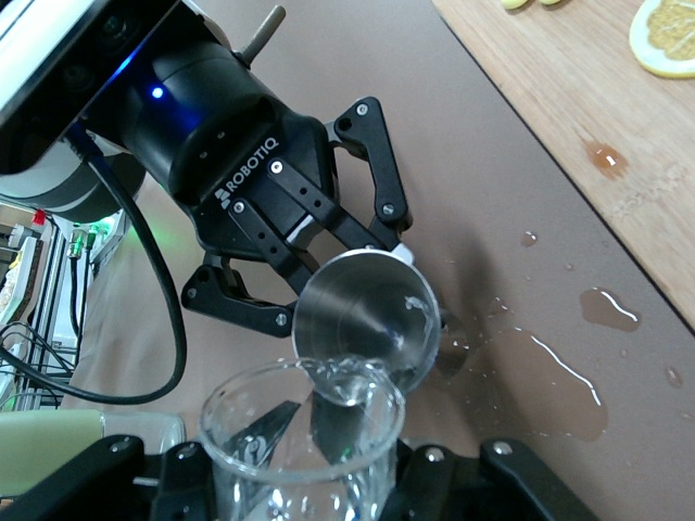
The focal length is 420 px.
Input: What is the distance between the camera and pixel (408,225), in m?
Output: It's 0.193 m away.
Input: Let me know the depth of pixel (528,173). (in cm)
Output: That's 24.8 cm.
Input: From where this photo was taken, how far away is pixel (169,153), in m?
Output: Its depth is about 0.182 m.
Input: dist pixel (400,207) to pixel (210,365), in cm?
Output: Somewhere around 35.0 cm.
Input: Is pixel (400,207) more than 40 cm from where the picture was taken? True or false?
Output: false
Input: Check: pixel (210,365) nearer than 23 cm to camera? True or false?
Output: false
